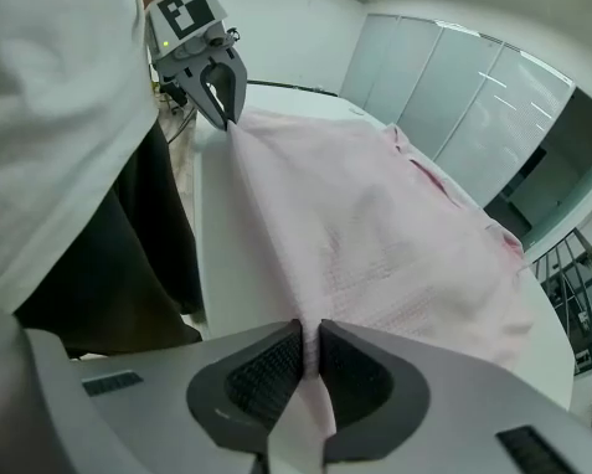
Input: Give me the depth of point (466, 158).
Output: 2.04m.
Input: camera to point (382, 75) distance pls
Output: 2.24m.
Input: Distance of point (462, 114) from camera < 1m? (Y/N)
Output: N.
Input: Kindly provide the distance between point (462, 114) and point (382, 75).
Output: 1.38m.
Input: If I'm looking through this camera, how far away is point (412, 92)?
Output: 2.12m.
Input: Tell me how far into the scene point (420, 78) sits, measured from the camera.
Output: 1.93m.
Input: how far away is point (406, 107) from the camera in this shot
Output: 2.30m.
